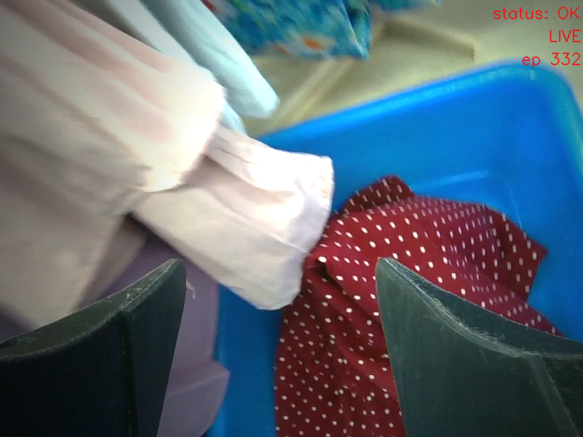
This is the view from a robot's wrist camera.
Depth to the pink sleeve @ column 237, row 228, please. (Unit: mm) 193
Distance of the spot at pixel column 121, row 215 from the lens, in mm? 171
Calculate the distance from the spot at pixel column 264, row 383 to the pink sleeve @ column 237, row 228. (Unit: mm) 219
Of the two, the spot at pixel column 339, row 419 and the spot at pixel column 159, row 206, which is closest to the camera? spot at pixel column 159, row 206
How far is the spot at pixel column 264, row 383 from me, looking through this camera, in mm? 357
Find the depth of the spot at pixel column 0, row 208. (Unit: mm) 143
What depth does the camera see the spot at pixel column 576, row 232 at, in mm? 281
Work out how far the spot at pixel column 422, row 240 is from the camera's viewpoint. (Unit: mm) 299
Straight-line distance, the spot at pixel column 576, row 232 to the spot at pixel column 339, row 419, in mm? 241
